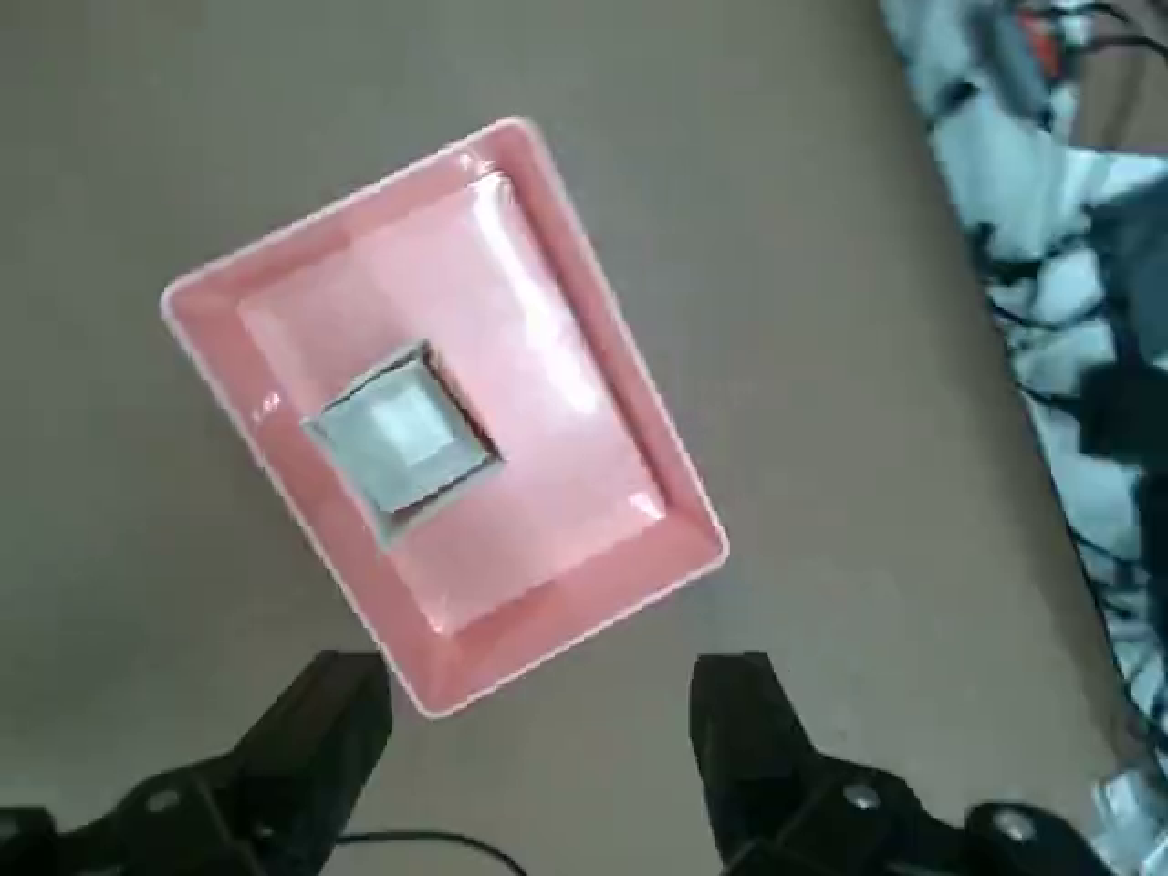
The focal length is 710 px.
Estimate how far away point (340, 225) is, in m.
0.447
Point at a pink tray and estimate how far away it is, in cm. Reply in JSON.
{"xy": [460, 254], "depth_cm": 52.1}
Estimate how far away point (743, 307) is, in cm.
56.7
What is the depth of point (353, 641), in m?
0.563
